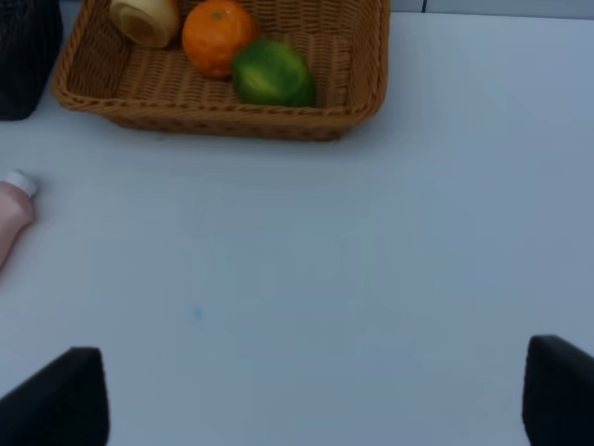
(1) camera to the tan basket at (202, 115) distance pls
(in mm)
Solution: around 481 mm
(2) What distance is the point at (373, 206) from the camera at, in mm?
Solution: around 505 mm
(3) Work out whether the point at (553, 394) or the point at (548, 28) is the more distant one.
Solution: the point at (548, 28)
(4) camera to the point at (529, 20) distance pls
(in mm)
Solution: around 615 mm
(5) Which is closer: the point at (252, 226), the point at (80, 428)?
Solution: the point at (80, 428)
(6) Give me the range from the camera to the point at (15, 116). (in mm)
Solution: around 557 mm
(7) What's the 3D distance the point at (553, 394) to the tan basket at (202, 115), in mm?
Solution: around 415 mm
(8) need distance the point at (252, 226) to the point at (15, 116)
(in mm)
Solution: around 265 mm
